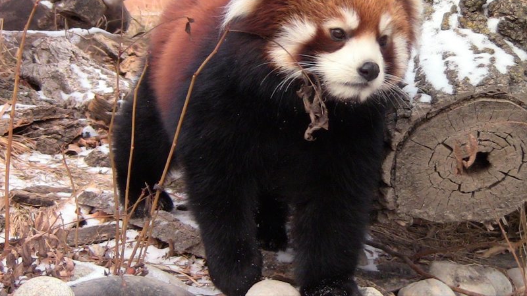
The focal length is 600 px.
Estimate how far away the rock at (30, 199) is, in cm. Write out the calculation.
Endpoints: (10, 193), (57, 200)
Physical size ≈ 25.6 cm
Apparent size = √((57 - 10)² + (200 - 193)²) = 48 px
Distance = focal length × physical size / apparent size = 600 × 25.6 / 48 = 320.0 cm
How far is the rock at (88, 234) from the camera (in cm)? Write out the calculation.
Endpoints: (66, 238), (115, 231)
Physical size ≈ 24.9 cm
Apparent size = √((115 - 66)² + (238 - 231)²) = 49 px
Distance = focal length × physical size / apparent size = 600 × 24.9 / 49 = 304.9 cm
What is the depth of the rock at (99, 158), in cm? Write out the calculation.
Endpoints: (83, 159), (110, 160)
Physical size ≈ 18.2 cm
Apparent size = √((110 - 83)² + (160 - 159)²) = 27 px
Distance = focal length × physical size / apparent size = 600 × 18.2 / 27 = 404.4 cm
